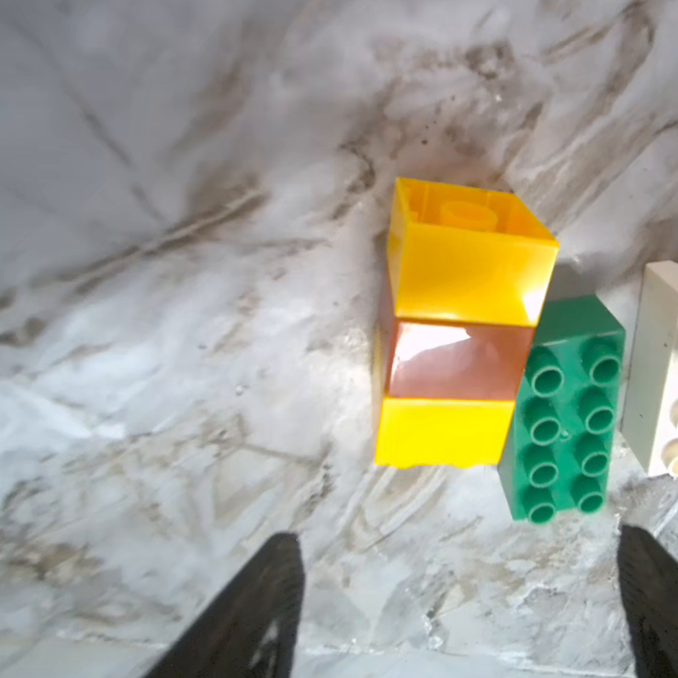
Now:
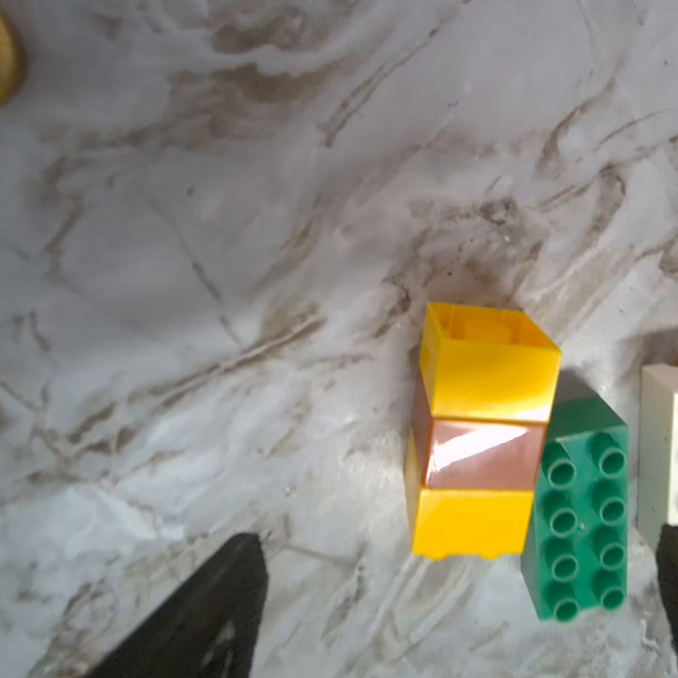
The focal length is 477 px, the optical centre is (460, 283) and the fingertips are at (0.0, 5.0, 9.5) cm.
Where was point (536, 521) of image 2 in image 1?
[515, 429]
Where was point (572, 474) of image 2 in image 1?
[558, 381]
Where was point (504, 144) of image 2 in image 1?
out of view
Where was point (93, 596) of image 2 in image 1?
[32, 493]
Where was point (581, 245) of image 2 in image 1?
[590, 112]
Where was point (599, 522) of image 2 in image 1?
[584, 430]
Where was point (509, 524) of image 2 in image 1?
[486, 434]
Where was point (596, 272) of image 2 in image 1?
[605, 147]
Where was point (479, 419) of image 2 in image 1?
[453, 322]
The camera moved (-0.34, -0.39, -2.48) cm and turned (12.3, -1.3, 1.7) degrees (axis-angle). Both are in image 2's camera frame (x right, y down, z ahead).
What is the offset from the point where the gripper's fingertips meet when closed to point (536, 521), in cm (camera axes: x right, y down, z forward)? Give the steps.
Match in image 1: (515, 429)
Lens distortion: small, but non-square pixels can throw off triangulation
Depth ~ 14.9 cm
Right of the camera ~ 2.4 cm
Down from the camera ~ 6.9 cm
From the fingertips = (right, down, depth) - fingertips = (2.4, 6.9, 14.9) - (0.0, 5.0, 9.5) = (2.4, 1.9, 5.4) cm
Between the fingers? no
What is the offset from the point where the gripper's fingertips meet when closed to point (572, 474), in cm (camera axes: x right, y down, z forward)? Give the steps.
Match in image 1: (558, 381)
Lens distortion: small, but non-square pixels can throw off triangulation
Depth ~ 14.3 cm
Right of the camera ~ 3.4 cm
Down from the camera ~ 5.3 cm
From the fingertips = (right, down, depth) - fingertips = (3.4, 5.3, 14.3) - (0.0, 5.0, 9.5) = (3.4, 0.3, 4.8) cm
Between the fingers? no
